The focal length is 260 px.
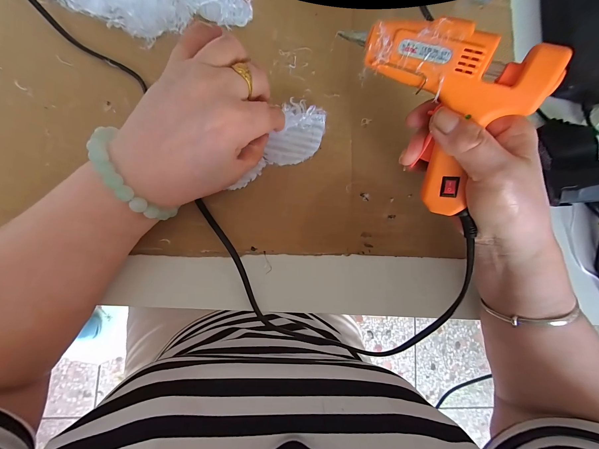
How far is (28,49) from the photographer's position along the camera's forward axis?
0.213 metres

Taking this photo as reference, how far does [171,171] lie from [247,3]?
195 millimetres

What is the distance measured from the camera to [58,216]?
0.163 metres

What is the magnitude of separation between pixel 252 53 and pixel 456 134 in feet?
0.630

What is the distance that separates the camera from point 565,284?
0.194 metres

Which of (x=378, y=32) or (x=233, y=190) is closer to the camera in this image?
(x=378, y=32)

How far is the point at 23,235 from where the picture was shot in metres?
0.161

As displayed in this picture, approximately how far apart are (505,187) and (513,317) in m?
0.119

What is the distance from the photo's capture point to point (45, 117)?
214mm

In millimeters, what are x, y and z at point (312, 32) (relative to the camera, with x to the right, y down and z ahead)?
(13, -193, 260)

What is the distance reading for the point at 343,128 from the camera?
0.251 meters

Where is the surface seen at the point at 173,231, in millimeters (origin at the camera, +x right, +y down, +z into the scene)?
(-107, 6, 219)

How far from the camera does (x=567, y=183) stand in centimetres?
25.0

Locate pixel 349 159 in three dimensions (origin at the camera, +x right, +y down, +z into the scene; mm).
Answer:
(48, -64, 251)

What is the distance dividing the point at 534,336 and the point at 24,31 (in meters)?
0.484

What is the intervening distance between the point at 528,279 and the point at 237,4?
33.7 cm

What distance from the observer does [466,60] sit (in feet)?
0.511

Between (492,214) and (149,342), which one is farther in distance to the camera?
(149,342)

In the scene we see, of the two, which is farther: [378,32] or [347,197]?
[347,197]

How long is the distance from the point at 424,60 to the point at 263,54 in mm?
150

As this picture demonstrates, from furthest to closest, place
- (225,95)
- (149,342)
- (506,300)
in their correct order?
(149,342) → (506,300) → (225,95)

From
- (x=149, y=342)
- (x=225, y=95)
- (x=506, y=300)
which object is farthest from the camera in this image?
(x=149, y=342)

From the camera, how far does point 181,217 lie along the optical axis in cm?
22.0
